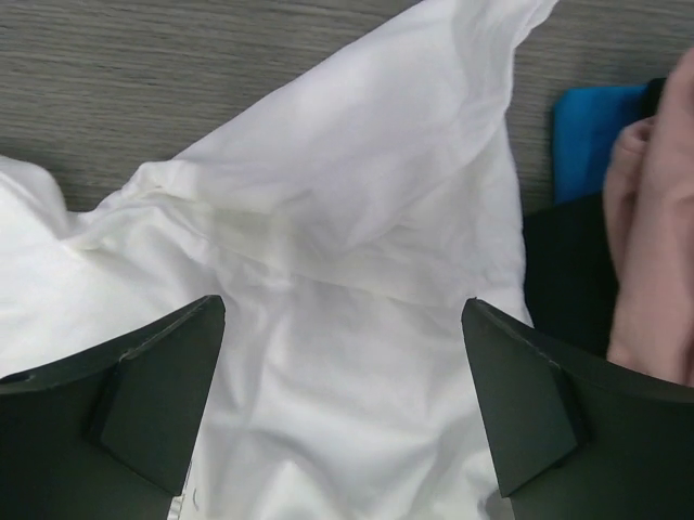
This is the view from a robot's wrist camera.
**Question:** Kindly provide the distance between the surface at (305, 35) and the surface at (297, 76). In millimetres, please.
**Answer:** around 18 millimeters

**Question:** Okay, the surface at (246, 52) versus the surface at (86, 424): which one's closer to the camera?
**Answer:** the surface at (86, 424)

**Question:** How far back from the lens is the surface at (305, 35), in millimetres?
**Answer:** around 186 millimeters

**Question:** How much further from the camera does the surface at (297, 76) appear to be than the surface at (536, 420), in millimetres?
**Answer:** around 95 millimeters

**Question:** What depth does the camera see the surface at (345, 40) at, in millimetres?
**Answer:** around 187 millimeters

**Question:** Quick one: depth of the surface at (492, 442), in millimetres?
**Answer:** around 120 millimeters

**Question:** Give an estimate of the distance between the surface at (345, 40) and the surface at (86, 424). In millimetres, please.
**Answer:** around 176 millimeters

